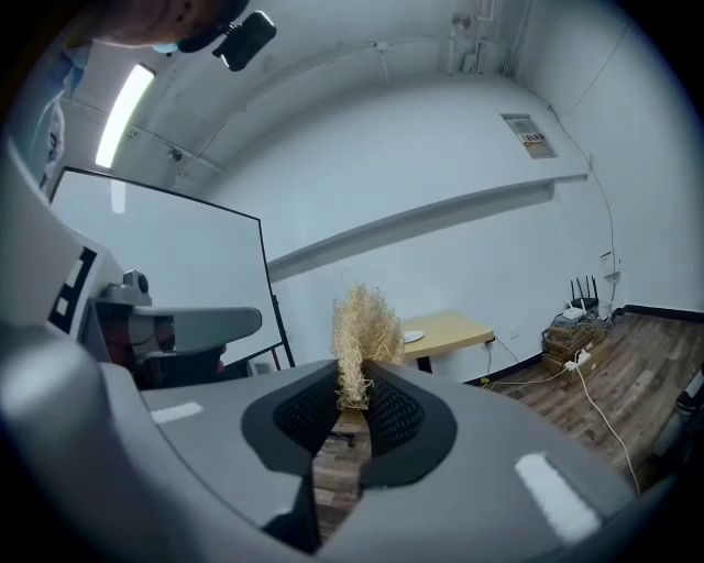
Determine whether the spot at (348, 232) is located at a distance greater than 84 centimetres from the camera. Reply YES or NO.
YES
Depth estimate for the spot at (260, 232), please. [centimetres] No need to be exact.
Estimated at 104 centimetres.
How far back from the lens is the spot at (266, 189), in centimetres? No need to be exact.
The camera is 137 centimetres from the spot at (266, 189).
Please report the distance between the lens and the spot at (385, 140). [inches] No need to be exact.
About 42 inches from the camera.
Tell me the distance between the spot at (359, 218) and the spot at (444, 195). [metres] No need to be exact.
roughly 0.60 metres
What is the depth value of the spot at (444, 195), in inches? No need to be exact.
37 inches from the camera.
